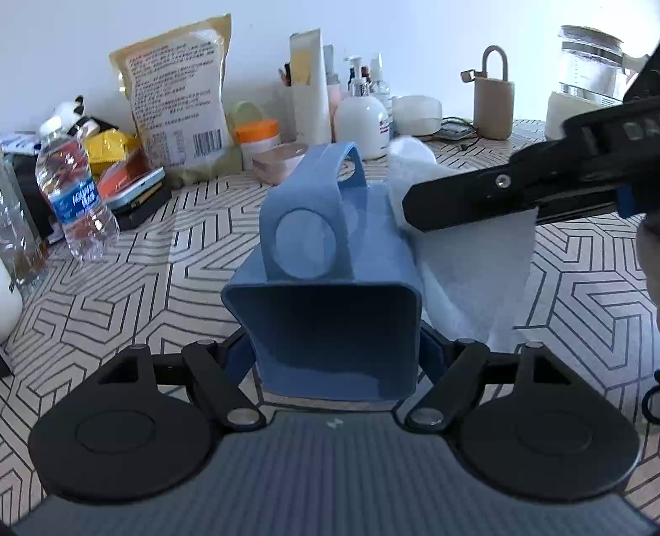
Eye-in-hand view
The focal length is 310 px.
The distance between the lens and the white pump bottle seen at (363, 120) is 14 in.
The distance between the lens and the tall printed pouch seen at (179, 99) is 13 in.
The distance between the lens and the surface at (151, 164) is 15 in.
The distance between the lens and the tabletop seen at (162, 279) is 9 in.
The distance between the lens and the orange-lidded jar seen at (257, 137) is 15 in.
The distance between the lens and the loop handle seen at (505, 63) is 15 in.
